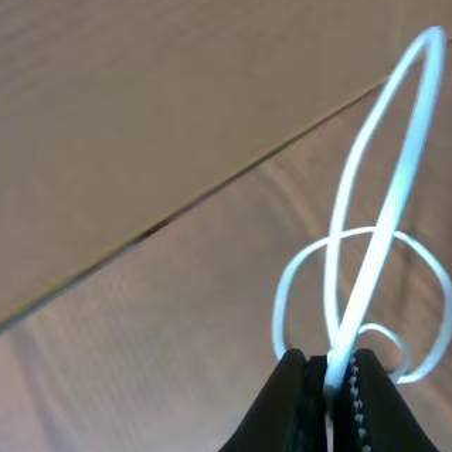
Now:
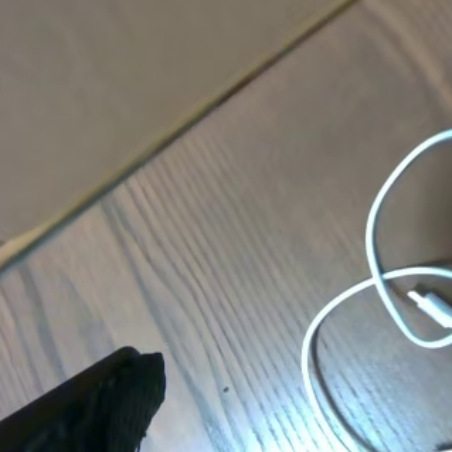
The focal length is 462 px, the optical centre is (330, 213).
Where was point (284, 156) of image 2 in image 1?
[188, 292]
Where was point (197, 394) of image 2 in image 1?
out of view
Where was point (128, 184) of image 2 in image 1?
[41, 311]
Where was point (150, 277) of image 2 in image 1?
[52, 402]
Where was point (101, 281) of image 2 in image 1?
[0, 407]
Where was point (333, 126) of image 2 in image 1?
[231, 268]
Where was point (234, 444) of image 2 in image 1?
out of view
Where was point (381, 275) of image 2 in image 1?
hidden
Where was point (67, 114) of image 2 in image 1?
out of view
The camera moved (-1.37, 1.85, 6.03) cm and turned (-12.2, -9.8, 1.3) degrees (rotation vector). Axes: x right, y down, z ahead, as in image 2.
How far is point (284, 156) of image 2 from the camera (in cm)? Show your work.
Match in image 1: (188, 292)
Lens distortion: small
Corrected for the turn = (188, 292) rotated by (12.2, 9.8, -1.3) degrees = (273, 194)
Parallax in y = 194 - 156 = 38 px
Pixels from centre = 194 - 213 = -19 px
Depth = (focal length * move down - pixels from centre * move ahead) / parallax = (462 * 1.85 - (-19) * 6.03) / 38 = (854.7 - (-114.57)) / 38 = 969.27 / 38 = 25.5 cm
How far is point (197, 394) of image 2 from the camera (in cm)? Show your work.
Match in image 1: out of view, so can't triangulate
Depth by eye ≈ 24.1 cm
